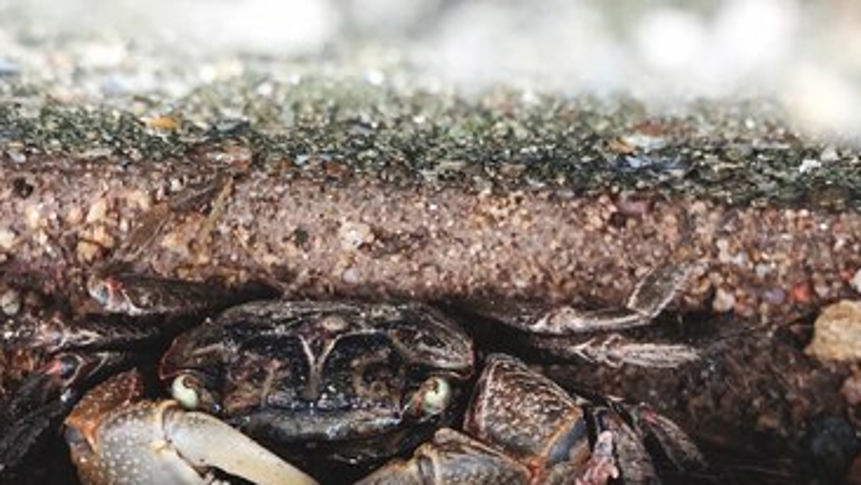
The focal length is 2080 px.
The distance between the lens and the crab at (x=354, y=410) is 0.172 m.
